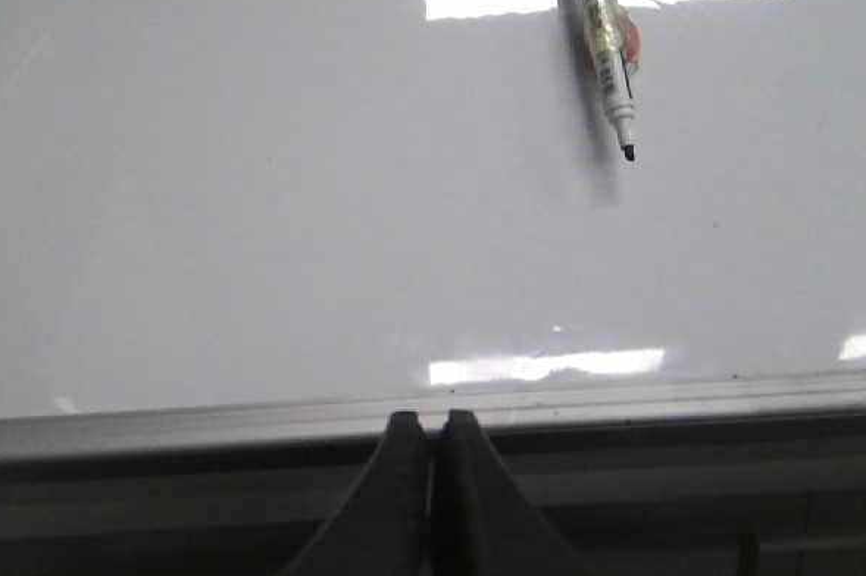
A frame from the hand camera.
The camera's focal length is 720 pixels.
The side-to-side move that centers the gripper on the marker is 89 mm to the right.
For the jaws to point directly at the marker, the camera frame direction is up.
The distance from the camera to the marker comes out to 360 mm.
